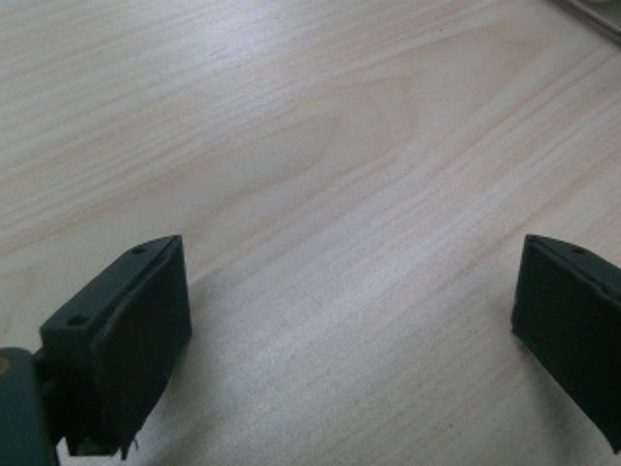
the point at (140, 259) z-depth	8 cm
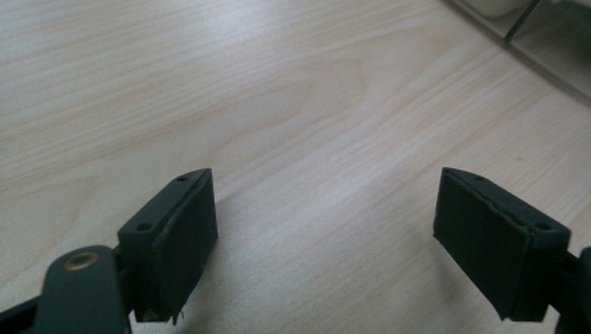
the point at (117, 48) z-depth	15 cm
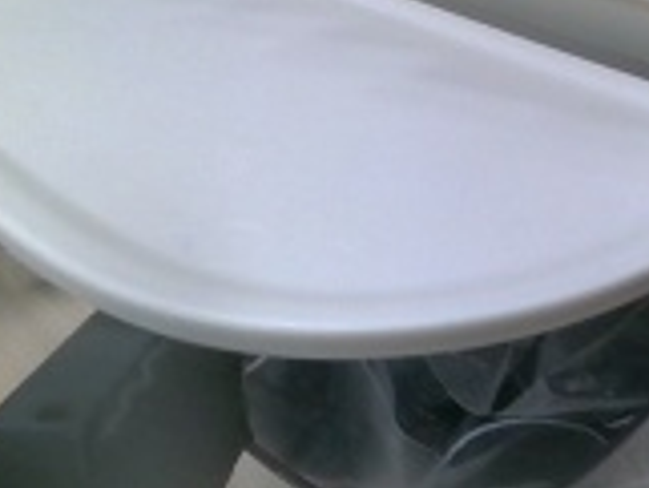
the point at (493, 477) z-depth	13 cm
